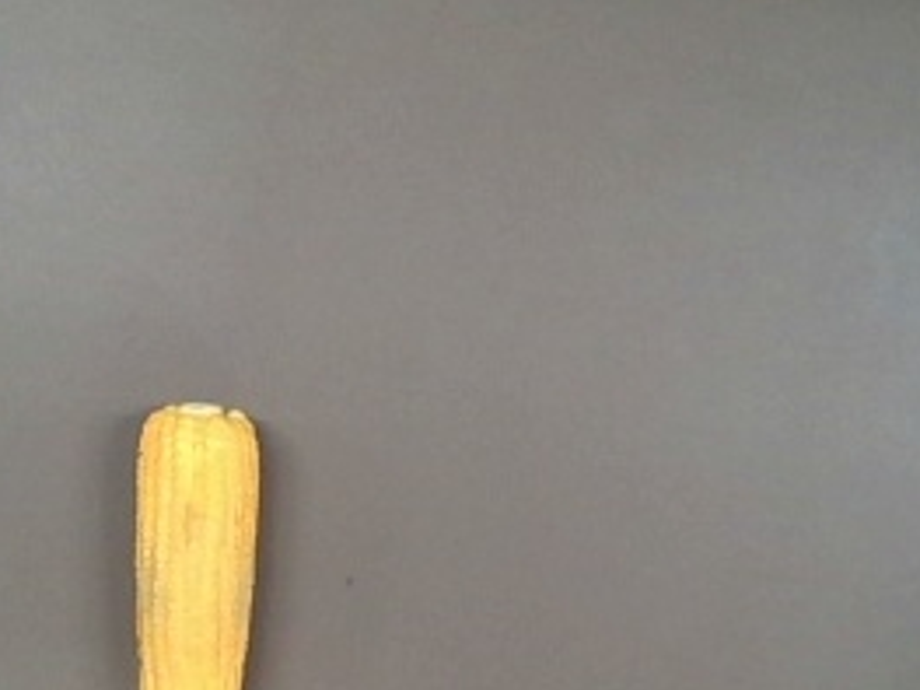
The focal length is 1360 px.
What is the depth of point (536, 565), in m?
0.615
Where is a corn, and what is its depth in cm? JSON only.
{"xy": [194, 453], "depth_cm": 56.0}
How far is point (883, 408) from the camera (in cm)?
61.5
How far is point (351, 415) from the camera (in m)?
0.607
